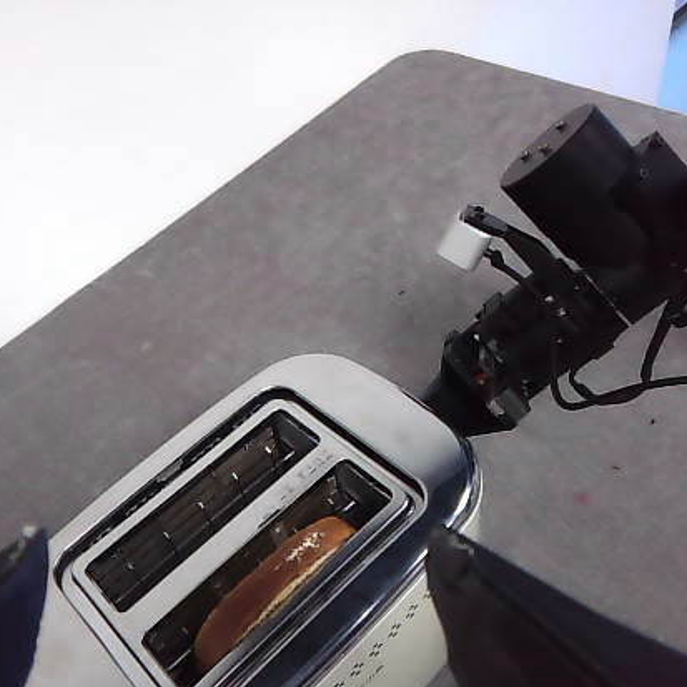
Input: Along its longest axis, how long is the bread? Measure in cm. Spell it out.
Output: Ten centimetres
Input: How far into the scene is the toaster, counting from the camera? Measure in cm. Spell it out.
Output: Forty-two centimetres
